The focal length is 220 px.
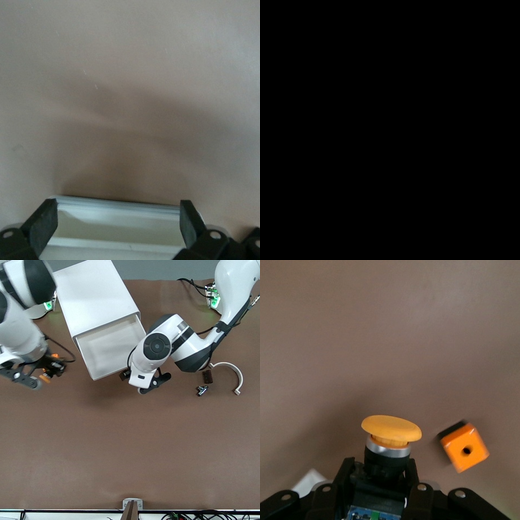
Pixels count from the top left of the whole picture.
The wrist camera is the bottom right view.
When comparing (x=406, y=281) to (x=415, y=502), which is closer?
(x=415, y=502)

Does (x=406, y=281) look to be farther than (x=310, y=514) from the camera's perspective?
Yes

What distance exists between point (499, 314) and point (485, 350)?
0.083 meters

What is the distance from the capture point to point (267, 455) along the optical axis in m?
0.522

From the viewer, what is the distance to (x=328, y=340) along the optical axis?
475 mm

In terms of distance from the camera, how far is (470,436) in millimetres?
463

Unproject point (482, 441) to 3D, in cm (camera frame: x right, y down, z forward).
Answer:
(22.9, 12.6, 53.3)

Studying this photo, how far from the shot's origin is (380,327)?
1.549 feet

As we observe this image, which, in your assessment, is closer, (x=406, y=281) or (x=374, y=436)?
(x=374, y=436)

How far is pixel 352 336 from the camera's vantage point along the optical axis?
1.556 ft

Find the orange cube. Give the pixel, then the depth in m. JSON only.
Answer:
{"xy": [465, 448], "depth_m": 0.481}

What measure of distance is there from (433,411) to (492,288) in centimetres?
29.6

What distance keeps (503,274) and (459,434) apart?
0.355 m

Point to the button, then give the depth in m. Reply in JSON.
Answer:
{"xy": [389, 442], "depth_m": 0.132}

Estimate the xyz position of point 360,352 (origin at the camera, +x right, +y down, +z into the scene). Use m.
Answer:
(-0.065, -0.084, 0.482)

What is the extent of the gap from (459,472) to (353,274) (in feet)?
1.723

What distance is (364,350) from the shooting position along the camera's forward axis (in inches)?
18.95

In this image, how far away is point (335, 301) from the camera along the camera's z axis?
1.506 feet

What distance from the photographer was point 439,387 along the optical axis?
0.503 meters
